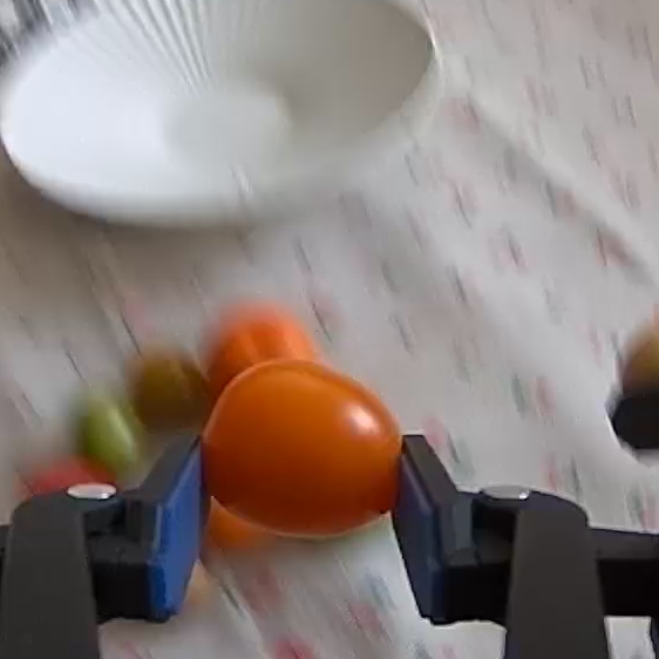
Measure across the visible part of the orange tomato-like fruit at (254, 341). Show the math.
Physical size: about 3.5 cm
Endpoints: (208, 358), (302, 325)
Size in the image = sqrt((302 - 208)^2 + (358 - 325)^2) = 100 px
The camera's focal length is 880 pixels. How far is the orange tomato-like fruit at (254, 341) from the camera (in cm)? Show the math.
Distance = focal length * physical size / size in the image = 880 * 3.5 / 100 = 30.8 cm
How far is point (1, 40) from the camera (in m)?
0.493
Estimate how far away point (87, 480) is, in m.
0.280
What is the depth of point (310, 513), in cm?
13.3
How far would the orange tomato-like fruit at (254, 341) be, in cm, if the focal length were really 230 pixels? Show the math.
Distance = focal length * physical size / size in the image = 230 * 3.5 / 100 = 8.1 cm
